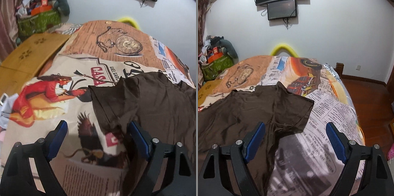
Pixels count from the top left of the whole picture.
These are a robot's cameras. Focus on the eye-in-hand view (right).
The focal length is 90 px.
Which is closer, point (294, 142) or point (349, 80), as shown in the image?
point (294, 142)

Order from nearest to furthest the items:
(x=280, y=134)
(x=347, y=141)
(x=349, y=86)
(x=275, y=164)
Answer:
(x=347, y=141) → (x=275, y=164) → (x=280, y=134) → (x=349, y=86)

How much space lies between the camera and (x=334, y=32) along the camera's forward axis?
1.024 meters

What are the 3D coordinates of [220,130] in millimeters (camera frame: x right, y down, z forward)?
(-220, 93, 190)

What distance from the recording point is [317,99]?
0.273 metres

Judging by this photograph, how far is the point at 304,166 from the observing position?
14.4 cm

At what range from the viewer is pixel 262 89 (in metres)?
0.322

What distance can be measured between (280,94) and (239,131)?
0.164 meters

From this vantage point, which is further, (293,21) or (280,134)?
(293,21)

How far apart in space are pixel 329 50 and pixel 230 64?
1.714 metres

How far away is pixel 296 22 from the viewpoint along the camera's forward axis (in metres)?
0.981

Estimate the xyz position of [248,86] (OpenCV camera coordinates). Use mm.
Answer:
(-242, -58, 429)

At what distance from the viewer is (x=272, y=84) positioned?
340mm

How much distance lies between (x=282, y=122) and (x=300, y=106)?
0.069 metres

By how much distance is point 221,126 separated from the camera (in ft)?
0.658

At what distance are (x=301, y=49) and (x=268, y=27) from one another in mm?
618

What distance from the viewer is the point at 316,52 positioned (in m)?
1.289

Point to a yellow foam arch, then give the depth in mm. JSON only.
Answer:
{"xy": [282, 47], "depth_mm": 1257}
